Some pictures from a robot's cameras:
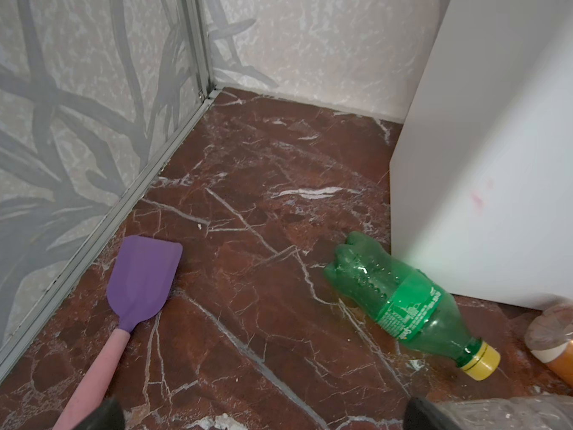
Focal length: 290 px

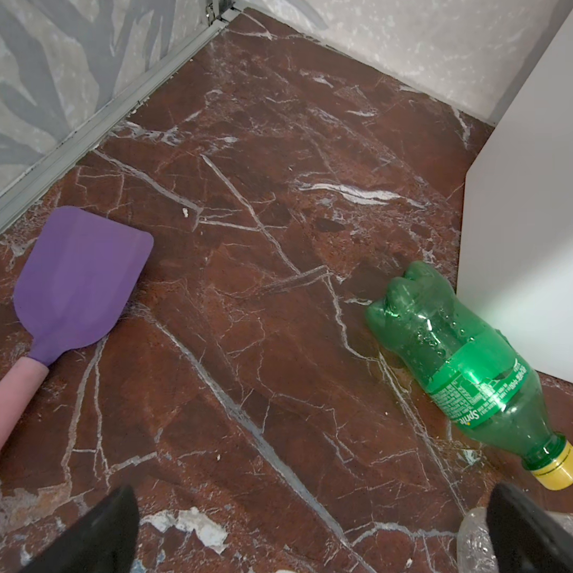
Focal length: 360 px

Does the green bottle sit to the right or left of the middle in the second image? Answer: right
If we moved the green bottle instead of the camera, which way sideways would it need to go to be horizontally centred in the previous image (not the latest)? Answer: left
